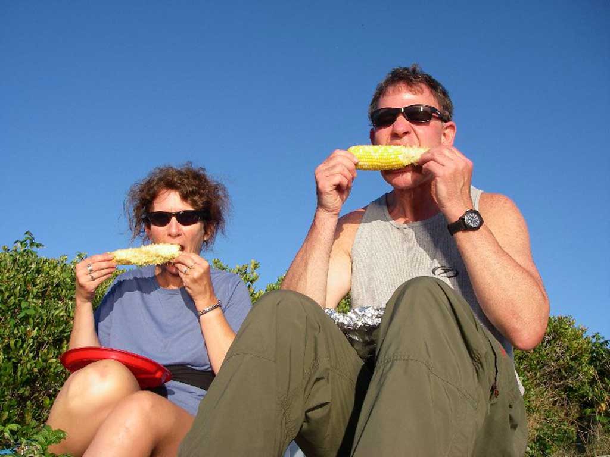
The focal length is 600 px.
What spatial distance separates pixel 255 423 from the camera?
5.36 feet

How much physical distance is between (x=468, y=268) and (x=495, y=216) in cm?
42

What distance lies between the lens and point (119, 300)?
11.8 ft

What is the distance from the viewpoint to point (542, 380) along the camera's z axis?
28.7 feet

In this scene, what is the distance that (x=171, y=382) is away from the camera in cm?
319

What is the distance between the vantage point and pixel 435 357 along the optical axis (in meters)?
1.61

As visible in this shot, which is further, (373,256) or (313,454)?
(373,256)

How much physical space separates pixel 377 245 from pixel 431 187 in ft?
1.54

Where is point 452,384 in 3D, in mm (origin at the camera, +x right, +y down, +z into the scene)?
(392, 414, 1598)

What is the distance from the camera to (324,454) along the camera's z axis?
2.03m

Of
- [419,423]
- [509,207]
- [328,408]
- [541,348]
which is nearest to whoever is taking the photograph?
[419,423]

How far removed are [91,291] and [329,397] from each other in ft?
6.75

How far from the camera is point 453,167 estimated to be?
8.58 feet

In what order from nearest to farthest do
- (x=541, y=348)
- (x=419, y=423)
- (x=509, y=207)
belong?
(x=419, y=423) < (x=509, y=207) < (x=541, y=348)

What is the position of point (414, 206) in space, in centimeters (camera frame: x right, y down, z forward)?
(56, -11, 308)

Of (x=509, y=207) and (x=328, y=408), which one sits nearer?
(x=328, y=408)

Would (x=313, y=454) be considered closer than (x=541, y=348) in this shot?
Yes

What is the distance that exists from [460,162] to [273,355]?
53.4 inches

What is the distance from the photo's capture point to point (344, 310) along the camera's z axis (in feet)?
22.0

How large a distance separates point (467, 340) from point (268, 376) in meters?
0.58

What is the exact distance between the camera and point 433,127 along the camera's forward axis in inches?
126

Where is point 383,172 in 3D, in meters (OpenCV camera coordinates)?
(0.40, -0.29, 3.09)

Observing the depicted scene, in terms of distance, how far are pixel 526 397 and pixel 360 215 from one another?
580 centimetres
